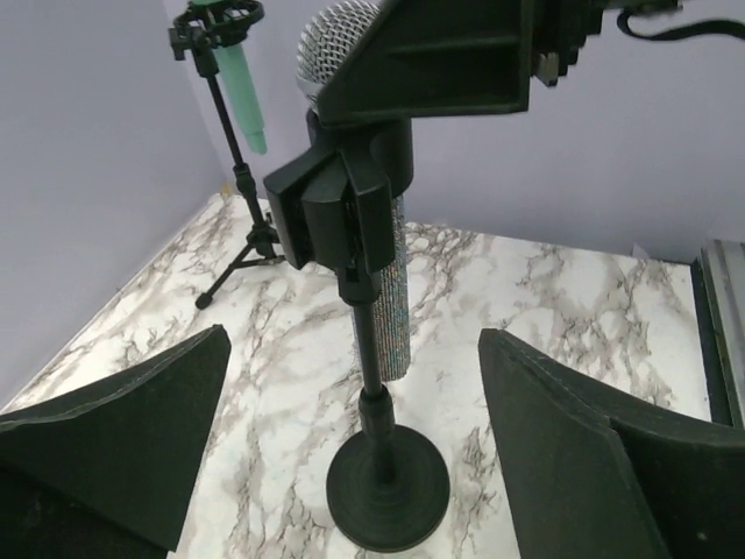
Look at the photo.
Is the gripper's aim off the microphone at pixel x=332, y=34 by no more than 2 centimeters? Nope.
In which direction and by how much should the end effector translate sideways to align with the small black stand at pixel x=221, y=23, in centimeters? 14.9 to the left
What's the approach distance from the fingertips to the small black stand at pixel x=221, y=23, in centimeters? 41.3
Ignoring left-right and up-down, how far ahead of the fingers along the tool axis is the microphone at pixel x=332, y=34, in centimeters? 11.6
